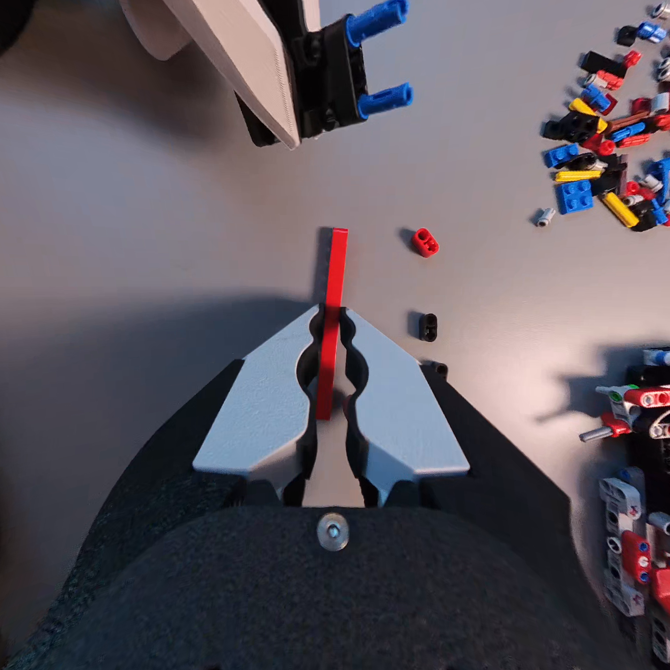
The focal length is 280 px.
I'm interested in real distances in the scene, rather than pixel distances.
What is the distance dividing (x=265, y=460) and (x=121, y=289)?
13.9 cm

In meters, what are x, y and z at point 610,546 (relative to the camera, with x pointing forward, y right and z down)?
(0.160, 0.157, 0.121)

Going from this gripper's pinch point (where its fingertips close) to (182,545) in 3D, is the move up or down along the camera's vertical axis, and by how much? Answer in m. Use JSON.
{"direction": "down", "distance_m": 0.050}

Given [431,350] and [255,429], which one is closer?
[255,429]

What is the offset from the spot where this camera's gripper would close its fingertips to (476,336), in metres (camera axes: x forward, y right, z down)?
(0.008, 0.081, 0.016)

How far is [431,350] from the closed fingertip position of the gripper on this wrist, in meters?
0.060

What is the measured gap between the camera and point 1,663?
150 mm

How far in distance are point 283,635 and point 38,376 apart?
0.185m

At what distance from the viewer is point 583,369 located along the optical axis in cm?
16.4

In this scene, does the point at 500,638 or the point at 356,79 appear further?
the point at 356,79

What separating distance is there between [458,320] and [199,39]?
155 mm

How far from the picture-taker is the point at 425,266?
15.7 centimetres

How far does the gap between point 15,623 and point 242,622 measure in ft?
0.729

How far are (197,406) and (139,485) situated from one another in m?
0.023

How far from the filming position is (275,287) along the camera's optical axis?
0.154 m

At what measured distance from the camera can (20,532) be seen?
0.489 ft

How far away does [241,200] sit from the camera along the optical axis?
151 millimetres

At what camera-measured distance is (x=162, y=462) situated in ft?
0.211

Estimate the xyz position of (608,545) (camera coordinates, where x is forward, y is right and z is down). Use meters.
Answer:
(0.162, 0.157, 0.121)

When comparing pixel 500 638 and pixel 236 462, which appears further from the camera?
pixel 236 462

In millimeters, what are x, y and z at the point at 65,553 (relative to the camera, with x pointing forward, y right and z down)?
(151, -144, 117)

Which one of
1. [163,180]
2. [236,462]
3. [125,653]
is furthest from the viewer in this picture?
[163,180]

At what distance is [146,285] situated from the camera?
0.150 meters

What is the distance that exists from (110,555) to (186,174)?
0.164 meters

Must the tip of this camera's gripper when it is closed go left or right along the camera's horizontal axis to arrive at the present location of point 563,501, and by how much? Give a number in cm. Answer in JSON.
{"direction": "right", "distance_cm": 13.3}

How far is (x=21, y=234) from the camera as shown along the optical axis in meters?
0.145

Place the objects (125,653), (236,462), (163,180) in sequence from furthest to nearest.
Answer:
(163,180), (236,462), (125,653)
